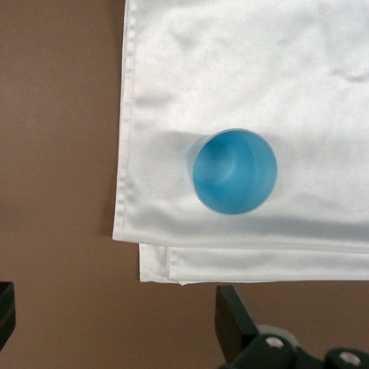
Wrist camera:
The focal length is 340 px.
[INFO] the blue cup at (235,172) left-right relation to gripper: Right.
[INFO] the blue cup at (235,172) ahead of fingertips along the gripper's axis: 8.4 in.
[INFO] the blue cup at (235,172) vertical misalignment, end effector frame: Up by 1.7 in.
